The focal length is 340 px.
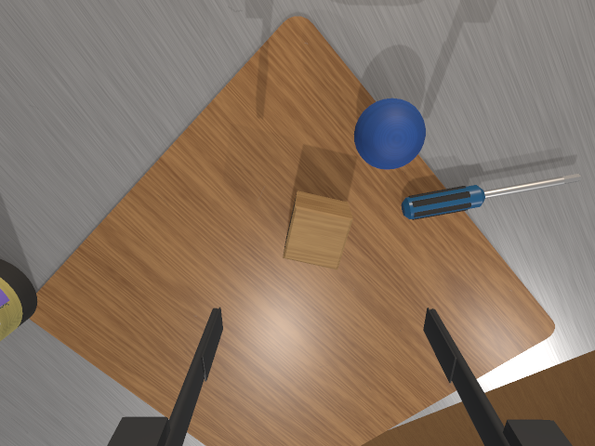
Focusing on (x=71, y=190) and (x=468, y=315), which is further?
(x=468, y=315)

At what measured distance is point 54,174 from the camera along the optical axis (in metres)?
0.235

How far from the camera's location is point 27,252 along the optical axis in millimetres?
258

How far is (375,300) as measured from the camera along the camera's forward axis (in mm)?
258

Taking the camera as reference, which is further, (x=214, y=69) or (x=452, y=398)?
(x=452, y=398)

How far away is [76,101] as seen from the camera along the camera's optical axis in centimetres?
21.7

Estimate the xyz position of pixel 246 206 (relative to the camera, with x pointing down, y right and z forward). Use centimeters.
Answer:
(-1.1, -3.5, 23.5)

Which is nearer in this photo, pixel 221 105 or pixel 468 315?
pixel 221 105

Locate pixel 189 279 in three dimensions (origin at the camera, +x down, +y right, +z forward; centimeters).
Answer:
(4.3, -8.3, 25.8)

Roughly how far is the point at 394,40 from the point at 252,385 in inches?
11.15

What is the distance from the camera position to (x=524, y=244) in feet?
0.787

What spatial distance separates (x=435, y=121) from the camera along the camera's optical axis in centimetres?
21.3

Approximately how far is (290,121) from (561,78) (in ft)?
0.537

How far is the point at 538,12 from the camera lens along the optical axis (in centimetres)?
19.0

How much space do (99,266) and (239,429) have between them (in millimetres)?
195

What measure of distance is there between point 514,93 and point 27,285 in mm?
368

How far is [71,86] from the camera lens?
0.214m
